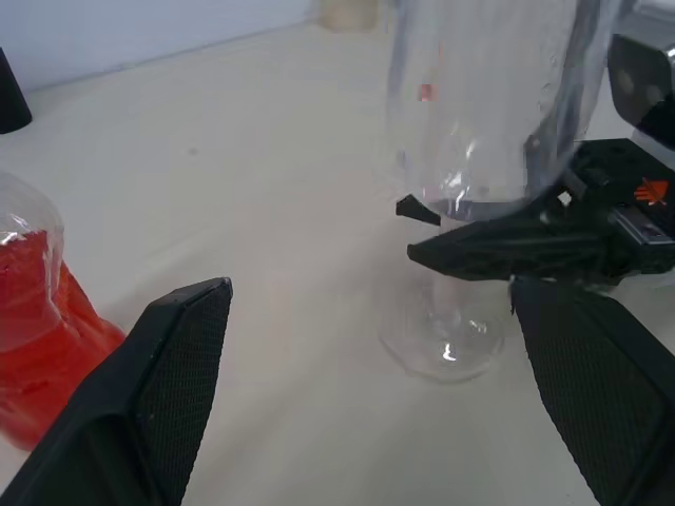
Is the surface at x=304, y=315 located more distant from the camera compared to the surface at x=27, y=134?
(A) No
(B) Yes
A
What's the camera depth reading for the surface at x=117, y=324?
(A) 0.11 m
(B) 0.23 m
B
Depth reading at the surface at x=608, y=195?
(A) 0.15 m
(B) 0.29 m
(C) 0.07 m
A
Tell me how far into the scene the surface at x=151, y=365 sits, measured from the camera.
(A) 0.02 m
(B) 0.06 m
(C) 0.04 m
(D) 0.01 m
B
